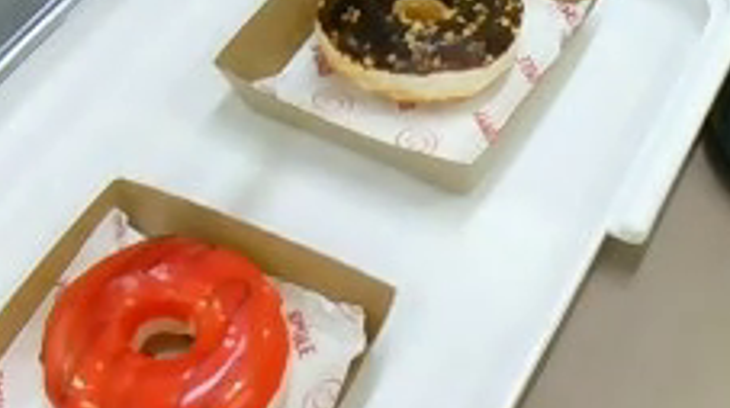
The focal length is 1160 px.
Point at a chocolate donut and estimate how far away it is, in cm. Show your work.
Position in the image: (416, 24)
Endpoints: (316, 24), (519, 24)
Size in pixels = 519 - 316 = 203 px
Physical size ≈ 9.2 cm
Distance from the camera = focal length × physical size / size in pixels = 1160 × 9.2 / 203 = 52.6 cm
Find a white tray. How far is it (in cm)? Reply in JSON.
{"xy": [117, 94], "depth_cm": 52.4}
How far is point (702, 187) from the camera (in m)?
0.509
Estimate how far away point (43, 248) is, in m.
0.466
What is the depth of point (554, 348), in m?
0.455
